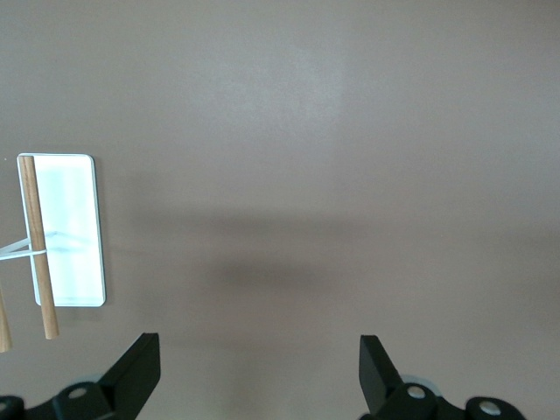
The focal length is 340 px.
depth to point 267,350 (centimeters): 56.7
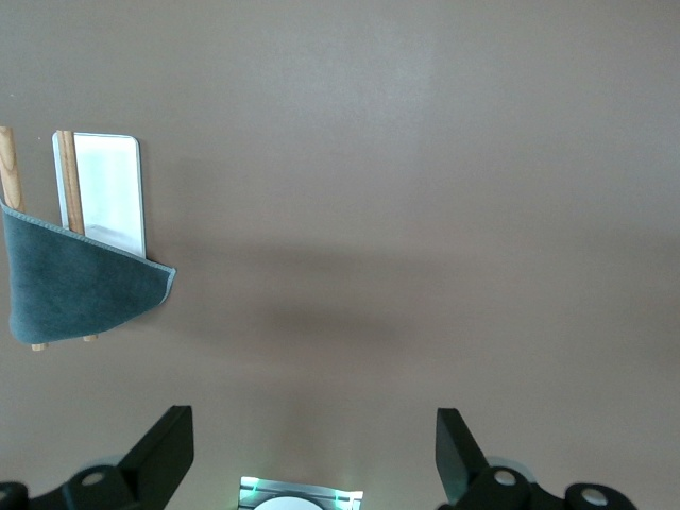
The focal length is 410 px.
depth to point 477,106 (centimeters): 50.6
